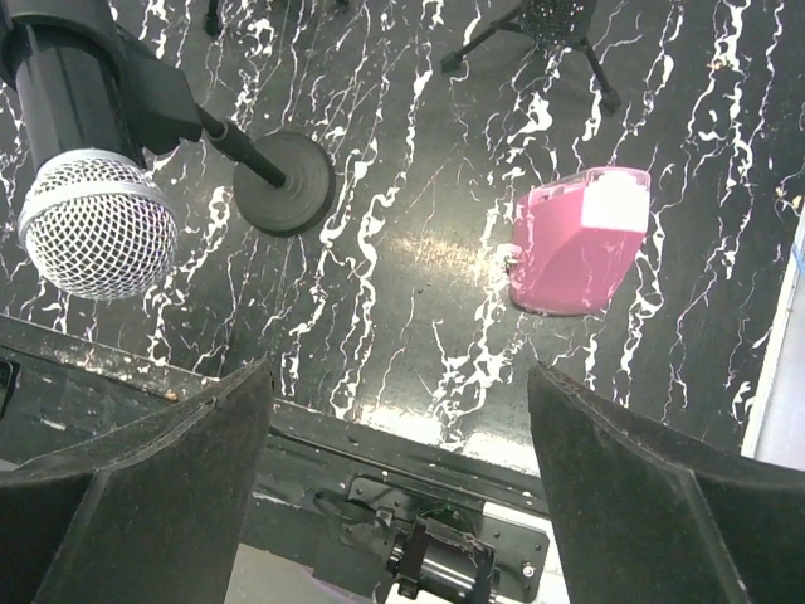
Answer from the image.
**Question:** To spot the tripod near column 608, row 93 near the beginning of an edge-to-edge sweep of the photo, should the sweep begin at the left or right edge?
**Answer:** right

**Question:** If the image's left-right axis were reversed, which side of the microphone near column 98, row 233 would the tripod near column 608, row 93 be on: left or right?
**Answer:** left

